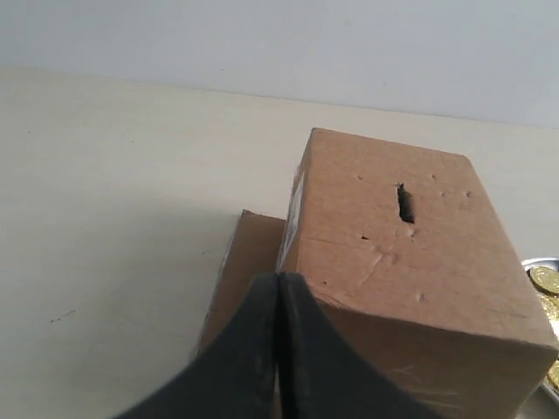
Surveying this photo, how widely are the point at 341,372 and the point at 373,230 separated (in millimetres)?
196

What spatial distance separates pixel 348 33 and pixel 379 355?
497mm

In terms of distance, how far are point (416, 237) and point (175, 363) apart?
17.7cm

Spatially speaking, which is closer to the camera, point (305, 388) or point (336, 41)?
point (305, 388)

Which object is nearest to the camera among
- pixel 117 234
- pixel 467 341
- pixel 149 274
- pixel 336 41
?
pixel 467 341

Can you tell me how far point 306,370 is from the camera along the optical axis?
2.80 inches

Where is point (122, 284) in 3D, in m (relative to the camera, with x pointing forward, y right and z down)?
(0.337, -0.121, 0.073)

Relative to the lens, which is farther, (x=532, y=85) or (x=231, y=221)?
(x=532, y=85)

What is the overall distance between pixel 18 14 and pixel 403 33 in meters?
0.523

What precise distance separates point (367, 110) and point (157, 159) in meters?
0.352

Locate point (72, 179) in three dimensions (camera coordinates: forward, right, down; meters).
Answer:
(0.434, -0.206, -0.011)

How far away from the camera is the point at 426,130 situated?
2.129ft

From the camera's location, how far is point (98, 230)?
1.249 ft

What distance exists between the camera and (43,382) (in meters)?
0.268

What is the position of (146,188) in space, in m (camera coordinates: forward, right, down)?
(0.438, -0.134, -0.002)

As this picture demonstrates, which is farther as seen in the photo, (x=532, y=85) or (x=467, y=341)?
(x=532, y=85)

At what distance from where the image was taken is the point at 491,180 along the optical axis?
0.552 meters

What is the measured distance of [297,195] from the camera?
31.6cm

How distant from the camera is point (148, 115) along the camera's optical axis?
56.3cm

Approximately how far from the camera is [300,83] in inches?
25.76

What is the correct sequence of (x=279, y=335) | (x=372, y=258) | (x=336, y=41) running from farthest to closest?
(x=336, y=41) > (x=372, y=258) > (x=279, y=335)

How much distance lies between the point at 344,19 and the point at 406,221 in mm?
413

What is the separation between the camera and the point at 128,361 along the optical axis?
286 millimetres
